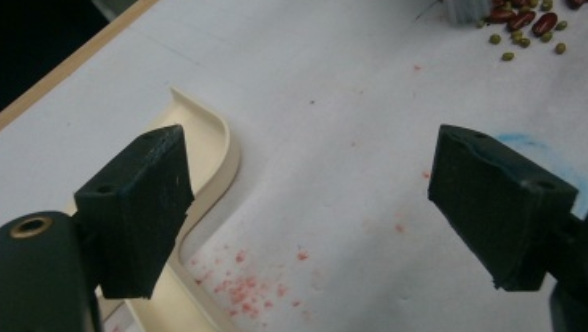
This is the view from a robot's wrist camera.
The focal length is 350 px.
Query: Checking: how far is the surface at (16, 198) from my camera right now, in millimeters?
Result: Roughly 269 mm.
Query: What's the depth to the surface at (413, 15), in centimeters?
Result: The surface at (413, 15) sits about 22.7 cm away.
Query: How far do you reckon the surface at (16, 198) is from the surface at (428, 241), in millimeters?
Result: Around 299 mm, point to point.
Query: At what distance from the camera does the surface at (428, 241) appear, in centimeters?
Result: 14.6 cm.
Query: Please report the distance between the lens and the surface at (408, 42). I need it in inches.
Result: 8.5 in from the camera.
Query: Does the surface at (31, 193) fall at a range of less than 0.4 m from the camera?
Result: yep
